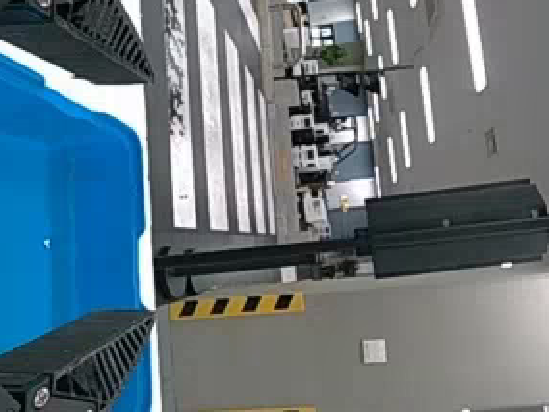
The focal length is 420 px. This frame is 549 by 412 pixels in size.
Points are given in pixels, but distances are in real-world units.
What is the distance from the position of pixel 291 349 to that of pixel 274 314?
217 millimetres

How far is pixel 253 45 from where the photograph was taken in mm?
6291

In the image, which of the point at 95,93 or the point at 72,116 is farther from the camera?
the point at 95,93

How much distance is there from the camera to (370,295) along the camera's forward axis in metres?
2.359

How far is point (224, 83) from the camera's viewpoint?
4.310 meters

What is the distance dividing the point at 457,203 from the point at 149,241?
55.46 inches

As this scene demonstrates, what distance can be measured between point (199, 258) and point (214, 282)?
5.715ft

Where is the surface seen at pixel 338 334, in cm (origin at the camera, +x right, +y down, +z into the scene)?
(36.2, 72.7, 237.0)

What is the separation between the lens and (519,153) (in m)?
3.585

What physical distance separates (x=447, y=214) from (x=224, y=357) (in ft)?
5.023

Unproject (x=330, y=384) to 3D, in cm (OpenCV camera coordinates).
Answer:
(31.5, 100.0, 235.0)

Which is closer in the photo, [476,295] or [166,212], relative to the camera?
[476,295]

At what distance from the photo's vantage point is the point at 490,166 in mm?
4295

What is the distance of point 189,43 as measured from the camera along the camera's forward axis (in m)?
3.367

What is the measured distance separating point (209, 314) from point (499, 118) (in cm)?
330.3

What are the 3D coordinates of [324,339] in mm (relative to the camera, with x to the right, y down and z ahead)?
(287, 761, 2380)

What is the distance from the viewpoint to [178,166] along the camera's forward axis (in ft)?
9.522

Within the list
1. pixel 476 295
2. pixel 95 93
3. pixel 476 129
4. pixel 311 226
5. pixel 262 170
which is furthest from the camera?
pixel 311 226

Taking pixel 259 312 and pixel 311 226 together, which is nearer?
pixel 259 312

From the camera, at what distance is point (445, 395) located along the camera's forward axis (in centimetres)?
223.8

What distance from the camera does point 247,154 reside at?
514.8cm

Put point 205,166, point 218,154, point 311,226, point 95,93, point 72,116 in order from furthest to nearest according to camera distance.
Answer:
point 311,226 > point 218,154 > point 205,166 > point 95,93 > point 72,116

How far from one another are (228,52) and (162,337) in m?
3.300
